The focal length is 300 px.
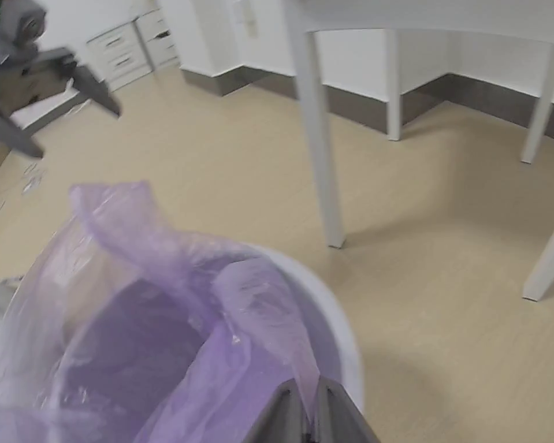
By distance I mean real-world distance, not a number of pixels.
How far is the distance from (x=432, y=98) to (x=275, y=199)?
0.55 meters

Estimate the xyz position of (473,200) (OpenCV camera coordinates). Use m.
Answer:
(0.382, -0.044, 0.508)

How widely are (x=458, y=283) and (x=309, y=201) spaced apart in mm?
334

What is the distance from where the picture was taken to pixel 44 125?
2.12 m

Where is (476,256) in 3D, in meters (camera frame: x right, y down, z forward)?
(0.327, 0.057, 0.424)

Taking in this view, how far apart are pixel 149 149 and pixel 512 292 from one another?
1.13m

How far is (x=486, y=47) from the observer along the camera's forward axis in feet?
1.98

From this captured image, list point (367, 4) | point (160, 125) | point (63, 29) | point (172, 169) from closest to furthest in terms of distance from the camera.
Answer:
point (367, 4)
point (172, 169)
point (160, 125)
point (63, 29)

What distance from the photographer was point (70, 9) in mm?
1758

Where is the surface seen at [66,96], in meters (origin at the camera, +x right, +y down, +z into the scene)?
(-1.772, -1.037, 2.119)

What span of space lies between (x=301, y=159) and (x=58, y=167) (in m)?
1.25

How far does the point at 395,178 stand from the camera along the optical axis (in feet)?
1.99

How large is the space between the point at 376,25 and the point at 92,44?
258.8 centimetres

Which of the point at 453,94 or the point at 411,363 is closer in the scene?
the point at 411,363

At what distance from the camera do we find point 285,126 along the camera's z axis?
0.90 metres

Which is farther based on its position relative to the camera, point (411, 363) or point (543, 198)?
point (543, 198)

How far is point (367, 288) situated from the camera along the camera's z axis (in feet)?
1.46

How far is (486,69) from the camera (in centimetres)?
63.7

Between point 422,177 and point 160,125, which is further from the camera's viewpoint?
point 160,125

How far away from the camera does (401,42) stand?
591 mm

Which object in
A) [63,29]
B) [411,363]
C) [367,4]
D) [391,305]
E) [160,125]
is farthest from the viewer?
[63,29]

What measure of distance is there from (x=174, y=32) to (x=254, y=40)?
0.60 meters

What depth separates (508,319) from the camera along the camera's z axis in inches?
13.31
